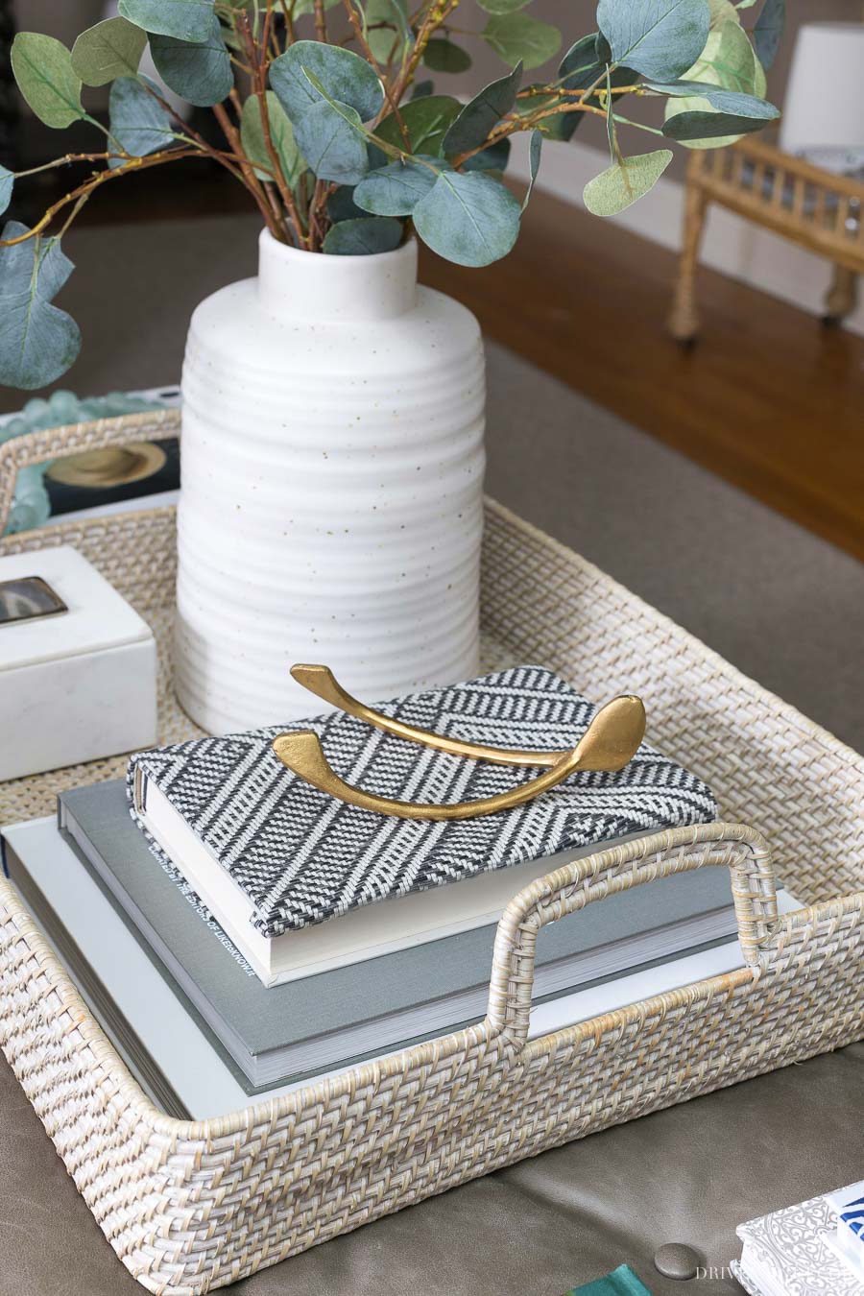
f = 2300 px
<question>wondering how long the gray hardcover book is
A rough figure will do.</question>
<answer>The actual length of the gray hardcover book is close to 256 mm.</answer>
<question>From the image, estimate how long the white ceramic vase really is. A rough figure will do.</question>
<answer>Lengthwise, the white ceramic vase comes in at around 236 mm.</answer>
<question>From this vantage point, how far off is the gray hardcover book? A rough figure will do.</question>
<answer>The depth at the gray hardcover book is 992 mm.</answer>
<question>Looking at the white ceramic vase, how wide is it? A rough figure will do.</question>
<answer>Width-wise, the white ceramic vase comes in at 152 mm.</answer>
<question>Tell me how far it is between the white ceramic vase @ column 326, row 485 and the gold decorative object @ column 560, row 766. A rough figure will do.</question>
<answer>Between the white ceramic vase @ column 326, row 485 and the gold decorative object @ column 560, row 766, the distance is 200 mm.</answer>
